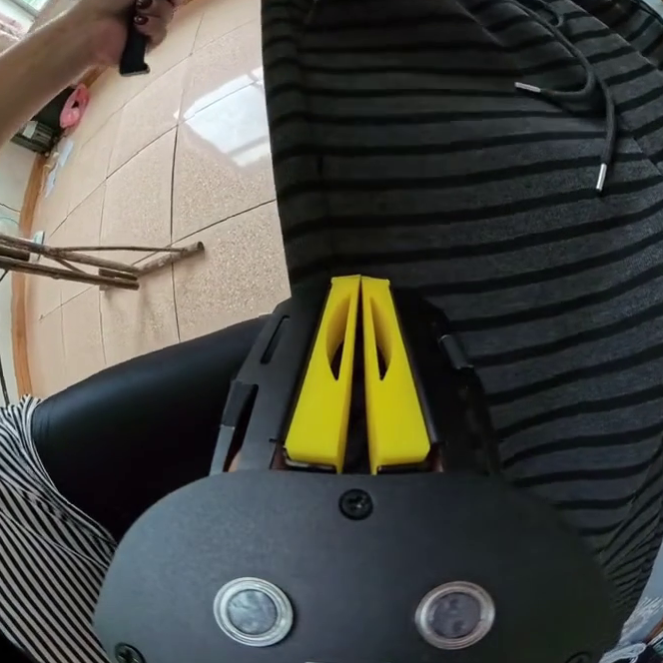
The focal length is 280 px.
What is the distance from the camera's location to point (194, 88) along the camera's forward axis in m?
0.77

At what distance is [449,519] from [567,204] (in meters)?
0.18

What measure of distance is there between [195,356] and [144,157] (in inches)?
45.56

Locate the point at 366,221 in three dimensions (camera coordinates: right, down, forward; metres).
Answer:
(0.019, -0.061, 0.146)

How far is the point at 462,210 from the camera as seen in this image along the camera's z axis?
5.26 inches

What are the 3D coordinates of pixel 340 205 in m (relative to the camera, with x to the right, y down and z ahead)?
(0.005, -0.071, 0.147)

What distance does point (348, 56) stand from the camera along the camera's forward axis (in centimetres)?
13.4

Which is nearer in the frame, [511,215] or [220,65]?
[511,215]

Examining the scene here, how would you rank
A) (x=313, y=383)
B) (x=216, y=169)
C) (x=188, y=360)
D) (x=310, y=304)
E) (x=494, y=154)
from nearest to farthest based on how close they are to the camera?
(x=313, y=383) → (x=310, y=304) → (x=494, y=154) → (x=188, y=360) → (x=216, y=169)

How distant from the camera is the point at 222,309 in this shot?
0.69m

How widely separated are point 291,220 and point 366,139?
0.07 m

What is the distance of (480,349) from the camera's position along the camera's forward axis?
138 mm

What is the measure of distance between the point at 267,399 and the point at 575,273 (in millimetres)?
170

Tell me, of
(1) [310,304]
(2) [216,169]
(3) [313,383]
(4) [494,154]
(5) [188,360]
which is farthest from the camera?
(2) [216,169]

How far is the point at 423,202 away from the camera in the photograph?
0.453 ft

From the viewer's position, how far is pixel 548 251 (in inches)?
4.86

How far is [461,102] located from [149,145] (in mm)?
1230

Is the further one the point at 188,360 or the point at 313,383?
the point at 188,360

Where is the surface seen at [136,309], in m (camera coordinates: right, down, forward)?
(-0.650, -0.053, 0.811)

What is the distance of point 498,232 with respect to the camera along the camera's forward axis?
5.12 inches

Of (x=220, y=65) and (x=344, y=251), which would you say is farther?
(x=220, y=65)

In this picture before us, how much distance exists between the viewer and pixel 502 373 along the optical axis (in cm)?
13.5

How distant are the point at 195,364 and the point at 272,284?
49.5 cm
